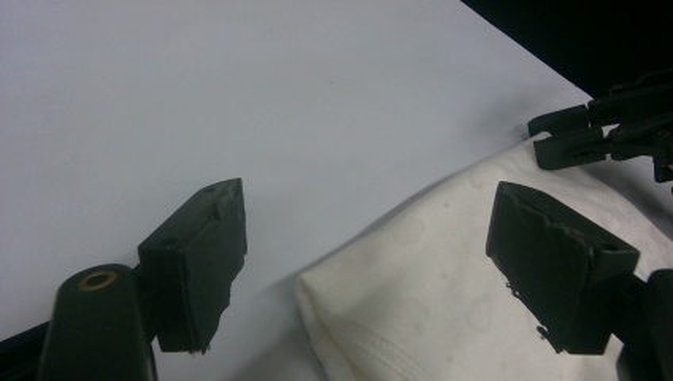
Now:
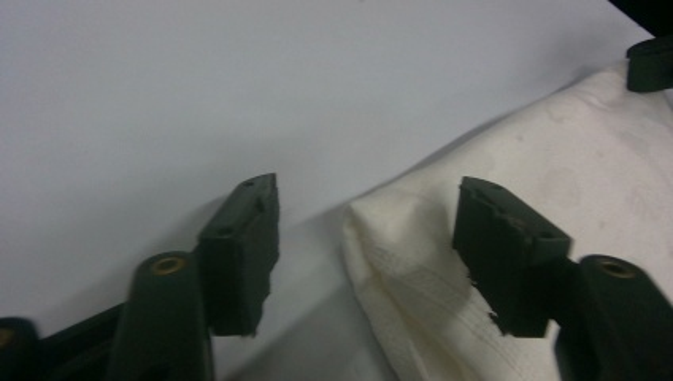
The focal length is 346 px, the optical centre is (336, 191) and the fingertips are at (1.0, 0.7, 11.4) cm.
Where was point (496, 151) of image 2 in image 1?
[426, 217]
